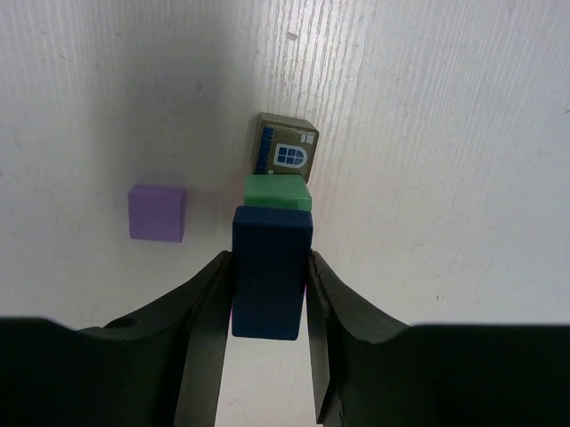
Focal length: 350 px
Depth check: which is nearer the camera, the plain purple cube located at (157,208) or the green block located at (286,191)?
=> green block
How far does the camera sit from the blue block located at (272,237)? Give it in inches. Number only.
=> 5.2
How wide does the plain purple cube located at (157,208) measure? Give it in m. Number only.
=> 0.031
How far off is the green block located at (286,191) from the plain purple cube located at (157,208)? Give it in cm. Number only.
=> 8.2
